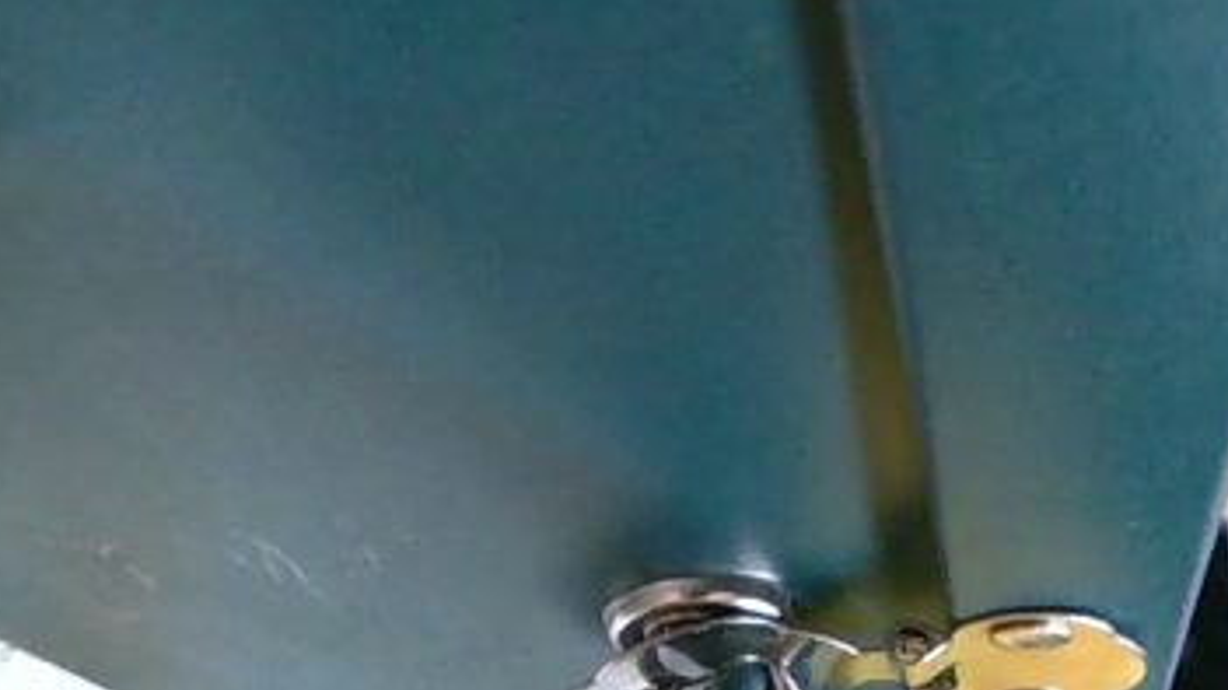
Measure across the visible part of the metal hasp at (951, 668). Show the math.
Actual size ≈ 2.1 cm
Edges: (830, 672), (1145, 662)
Size in the image = √((1145 - 830)² + (672 - 662)²) = 315 px
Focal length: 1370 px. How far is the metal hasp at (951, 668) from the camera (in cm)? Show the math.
Distance = focal length · actual size / size in the image = 1370 · 2.1 / 315 = 9.1 cm
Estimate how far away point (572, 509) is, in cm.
7.7
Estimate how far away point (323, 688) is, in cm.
11.2
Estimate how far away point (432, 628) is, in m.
0.096
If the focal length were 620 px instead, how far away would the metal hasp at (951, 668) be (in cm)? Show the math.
Distance = focal length · actual size / size in the image = 620 · 2.1 / 315 = 4.1 cm
